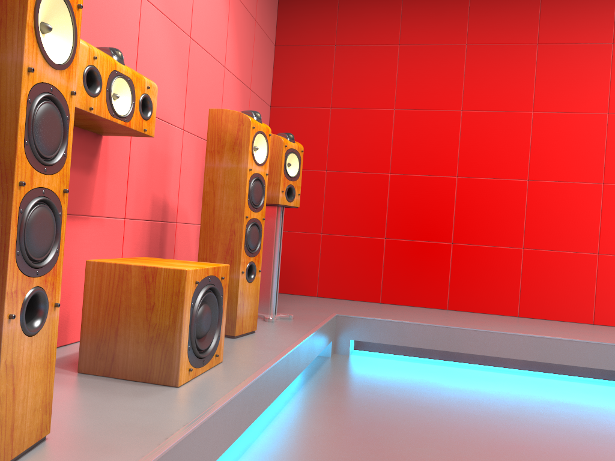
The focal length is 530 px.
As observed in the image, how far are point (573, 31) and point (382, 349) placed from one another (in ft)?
8.71

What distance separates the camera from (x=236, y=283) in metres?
2.39

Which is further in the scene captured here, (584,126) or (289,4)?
(289,4)

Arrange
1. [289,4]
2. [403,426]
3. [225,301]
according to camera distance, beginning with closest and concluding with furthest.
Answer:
[225,301] < [403,426] < [289,4]

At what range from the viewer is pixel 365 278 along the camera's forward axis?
13.5 feet

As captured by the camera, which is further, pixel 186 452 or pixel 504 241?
pixel 504 241

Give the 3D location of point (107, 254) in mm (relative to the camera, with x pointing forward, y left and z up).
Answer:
(2258, 847, -101)

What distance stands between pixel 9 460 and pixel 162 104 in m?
1.92

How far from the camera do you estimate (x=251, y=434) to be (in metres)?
1.94

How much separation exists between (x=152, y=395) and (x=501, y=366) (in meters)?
2.48

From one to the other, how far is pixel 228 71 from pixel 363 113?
3.96 ft

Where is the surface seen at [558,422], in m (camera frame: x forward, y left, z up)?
(2.33, -1.10, -0.84)

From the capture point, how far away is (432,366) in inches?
127

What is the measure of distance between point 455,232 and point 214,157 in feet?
7.21

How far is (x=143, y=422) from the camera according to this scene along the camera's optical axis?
1.31 meters

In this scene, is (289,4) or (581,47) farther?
(289,4)

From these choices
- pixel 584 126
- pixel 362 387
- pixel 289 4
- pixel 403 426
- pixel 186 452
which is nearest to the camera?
pixel 186 452

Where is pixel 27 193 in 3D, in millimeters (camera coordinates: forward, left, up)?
(1024, 539, 71)

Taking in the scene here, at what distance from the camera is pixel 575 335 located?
3199 millimetres

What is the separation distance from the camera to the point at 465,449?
76.4 inches

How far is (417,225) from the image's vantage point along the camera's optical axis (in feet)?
13.3

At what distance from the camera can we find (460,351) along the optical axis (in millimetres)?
3191

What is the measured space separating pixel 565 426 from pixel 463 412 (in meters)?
0.42
